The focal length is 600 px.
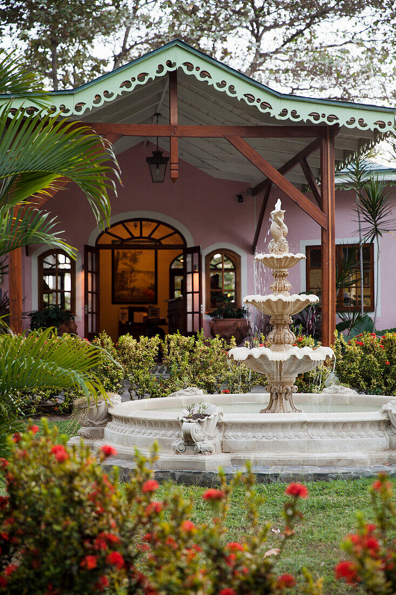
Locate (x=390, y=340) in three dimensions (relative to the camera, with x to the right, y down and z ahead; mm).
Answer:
(2499, 557, 7723)

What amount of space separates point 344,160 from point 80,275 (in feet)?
19.7

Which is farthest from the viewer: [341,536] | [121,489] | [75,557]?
[121,489]

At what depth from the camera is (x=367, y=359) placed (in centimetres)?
777

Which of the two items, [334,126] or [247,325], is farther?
[247,325]

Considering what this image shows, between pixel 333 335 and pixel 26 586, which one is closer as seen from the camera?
pixel 26 586

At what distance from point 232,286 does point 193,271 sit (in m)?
1.03

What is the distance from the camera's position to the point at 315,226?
1306cm

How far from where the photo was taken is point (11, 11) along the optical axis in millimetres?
15742

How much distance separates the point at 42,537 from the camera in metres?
2.07

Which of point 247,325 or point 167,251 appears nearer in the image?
point 247,325

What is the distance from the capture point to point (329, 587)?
260cm

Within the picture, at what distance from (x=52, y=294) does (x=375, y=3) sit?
12.2 metres

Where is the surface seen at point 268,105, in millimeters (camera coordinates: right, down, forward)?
(953, -2585, 8023)

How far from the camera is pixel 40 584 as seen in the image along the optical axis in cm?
204

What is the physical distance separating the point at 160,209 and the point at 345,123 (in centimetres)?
595

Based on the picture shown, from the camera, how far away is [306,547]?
3.12 m

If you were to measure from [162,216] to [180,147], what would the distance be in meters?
1.54

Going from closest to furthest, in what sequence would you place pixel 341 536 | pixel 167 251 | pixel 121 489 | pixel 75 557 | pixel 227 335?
1. pixel 75 557
2. pixel 341 536
3. pixel 121 489
4. pixel 227 335
5. pixel 167 251

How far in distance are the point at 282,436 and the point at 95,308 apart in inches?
347

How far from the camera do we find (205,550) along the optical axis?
1.81 m

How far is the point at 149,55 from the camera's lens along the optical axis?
7812mm

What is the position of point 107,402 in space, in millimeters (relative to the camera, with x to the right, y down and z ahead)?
(-854, 988, 5605)
